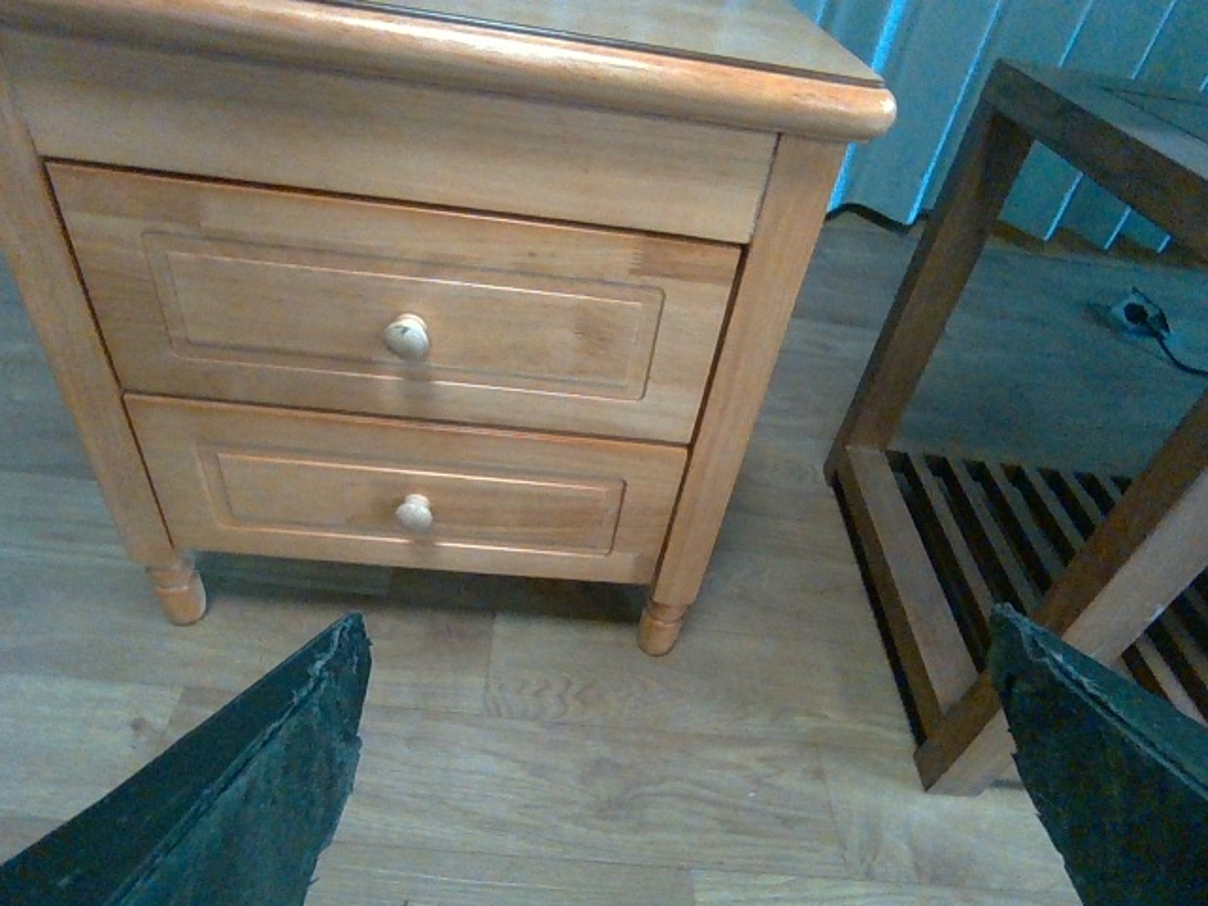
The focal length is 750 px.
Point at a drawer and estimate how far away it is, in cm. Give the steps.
Pixel: (250, 480)
Edge pixels: (149, 470), (669, 519)
Span in the image = sqrt((669 - 149)^2 + (519 - 470)^2) = 522 px
Physical span: about 37.0 cm
Depth = focal length * physical span / span in the image = 750 * 37.0 / 522 = 53.2 cm
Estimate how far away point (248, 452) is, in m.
0.509
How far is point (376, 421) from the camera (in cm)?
49.5
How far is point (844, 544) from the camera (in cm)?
84.7
